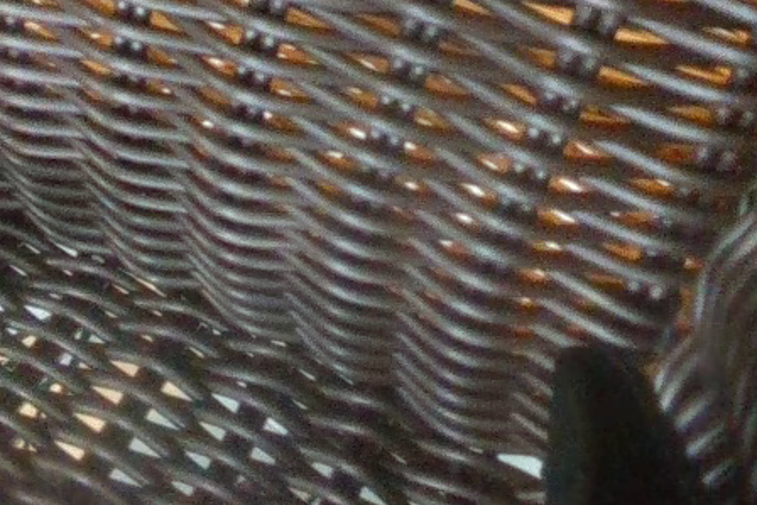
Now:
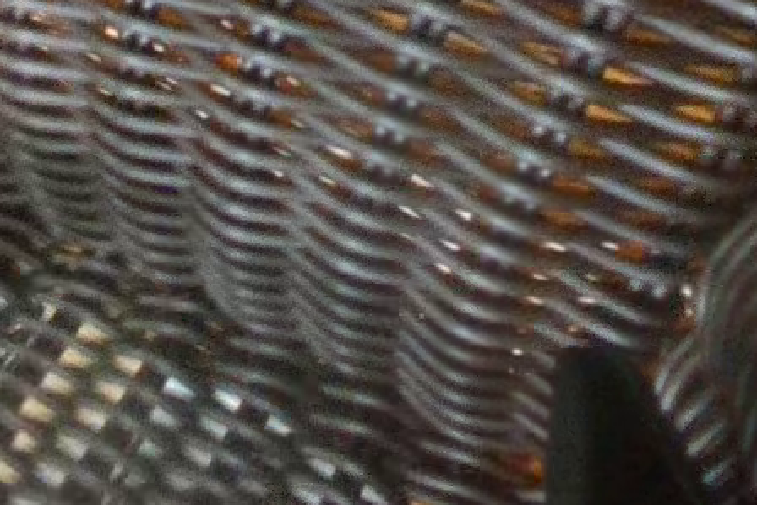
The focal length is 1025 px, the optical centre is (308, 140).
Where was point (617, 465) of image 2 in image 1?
on the gripper
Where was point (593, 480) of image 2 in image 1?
on the gripper
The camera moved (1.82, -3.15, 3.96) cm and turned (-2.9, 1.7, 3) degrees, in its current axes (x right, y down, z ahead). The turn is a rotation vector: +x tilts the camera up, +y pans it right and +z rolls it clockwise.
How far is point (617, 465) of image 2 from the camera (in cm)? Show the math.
In image 1: it moves with the camera, so can't triangulate
Depth by eye ≈ 9.5 cm
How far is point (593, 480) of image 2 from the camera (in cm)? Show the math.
In image 1: it moves with the camera, so can't triangulate
Depth by eye ≈ 9.3 cm
